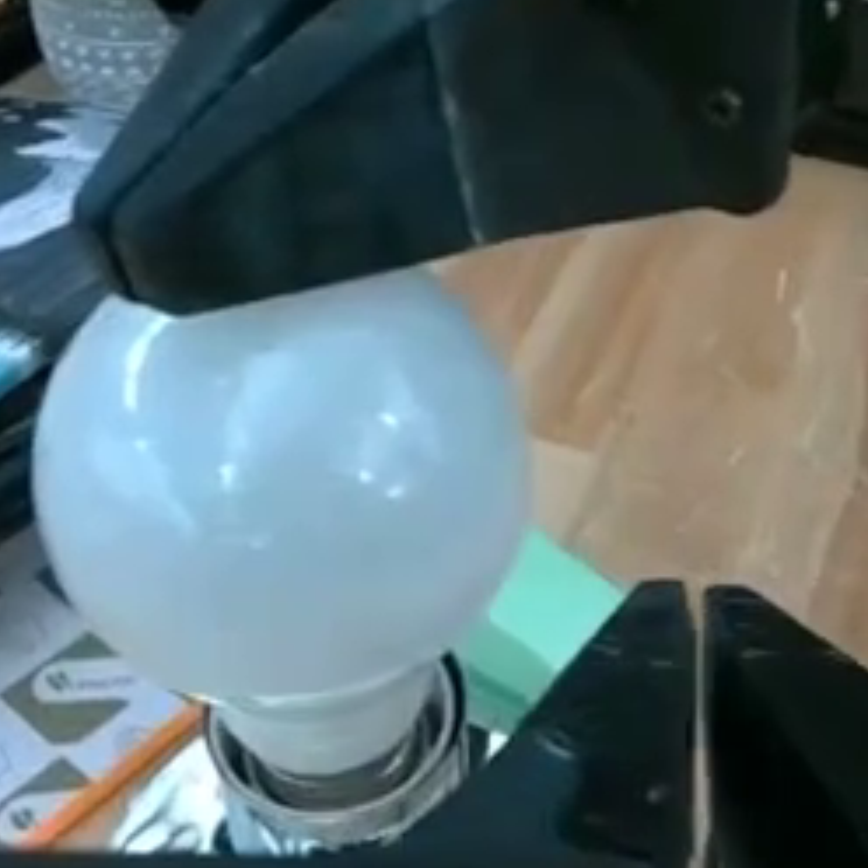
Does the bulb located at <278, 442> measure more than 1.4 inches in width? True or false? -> True.
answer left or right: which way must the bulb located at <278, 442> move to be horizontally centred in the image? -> right
